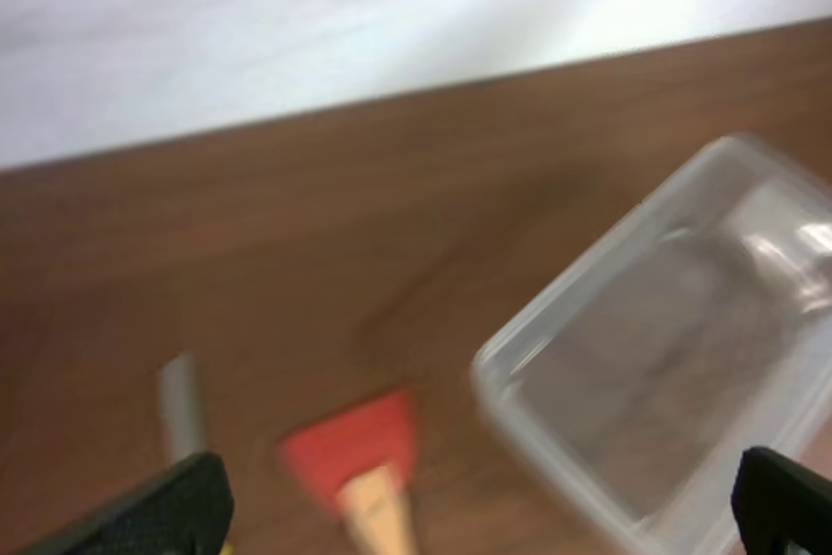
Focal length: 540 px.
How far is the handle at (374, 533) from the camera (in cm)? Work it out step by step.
Physical span ≈ 3.9 cm
Opposite edges: (356, 540), (409, 523)
Span in the image = √((409 - 356)² + (540 - 523)²) = 56 px
Depth = focal length · physical span / span in the image = 540 · 3.9 / 56 = 37.6 cm
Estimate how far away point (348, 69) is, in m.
0.541
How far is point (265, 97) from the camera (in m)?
0.536
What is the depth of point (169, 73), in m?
0.480
